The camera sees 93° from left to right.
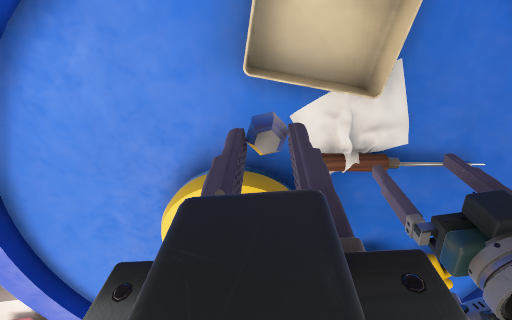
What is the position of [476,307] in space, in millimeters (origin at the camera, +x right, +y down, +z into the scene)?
(246, 165, 270)

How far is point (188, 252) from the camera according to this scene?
40 millimetres

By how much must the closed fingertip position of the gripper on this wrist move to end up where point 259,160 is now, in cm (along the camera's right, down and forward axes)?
(-0.2, 1.7, 25.2)

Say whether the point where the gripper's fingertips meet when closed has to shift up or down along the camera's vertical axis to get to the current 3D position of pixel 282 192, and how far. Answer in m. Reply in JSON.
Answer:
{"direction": "down", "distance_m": 0.023}

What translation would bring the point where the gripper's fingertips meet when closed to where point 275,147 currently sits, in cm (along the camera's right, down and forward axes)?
(0.5, 0.8, -0.6)

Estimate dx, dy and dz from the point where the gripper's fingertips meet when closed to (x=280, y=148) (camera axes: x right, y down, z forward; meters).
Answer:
(0.009, 0.008, 0.000)

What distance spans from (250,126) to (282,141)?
0.02 m

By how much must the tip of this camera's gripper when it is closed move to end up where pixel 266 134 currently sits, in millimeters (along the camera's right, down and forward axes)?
(-1, 0, -11)

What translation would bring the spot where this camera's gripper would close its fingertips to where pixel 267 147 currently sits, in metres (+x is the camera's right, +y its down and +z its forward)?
(0.000, 0.008, -0.006)

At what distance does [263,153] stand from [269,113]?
0.093 feet

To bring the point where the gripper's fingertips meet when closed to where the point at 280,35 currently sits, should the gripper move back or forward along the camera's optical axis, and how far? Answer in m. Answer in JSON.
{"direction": "forward", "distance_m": 0.152}

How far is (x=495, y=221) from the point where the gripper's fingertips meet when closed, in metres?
0.19

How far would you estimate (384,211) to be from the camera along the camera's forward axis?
47.3cm

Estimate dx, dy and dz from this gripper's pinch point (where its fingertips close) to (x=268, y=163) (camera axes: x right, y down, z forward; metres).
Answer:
(0.014, 0.022, 0.255)

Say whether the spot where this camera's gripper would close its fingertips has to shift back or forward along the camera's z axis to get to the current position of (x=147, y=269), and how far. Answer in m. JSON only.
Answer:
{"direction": "back", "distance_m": 0.104}

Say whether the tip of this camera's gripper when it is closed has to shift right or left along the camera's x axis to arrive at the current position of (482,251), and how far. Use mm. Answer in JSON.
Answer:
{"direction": "right", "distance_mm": 170}

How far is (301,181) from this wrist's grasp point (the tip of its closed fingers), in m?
0.07

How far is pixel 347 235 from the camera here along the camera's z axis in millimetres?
78

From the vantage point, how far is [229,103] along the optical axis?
1.214 ft

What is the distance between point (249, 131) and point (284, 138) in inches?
0.95
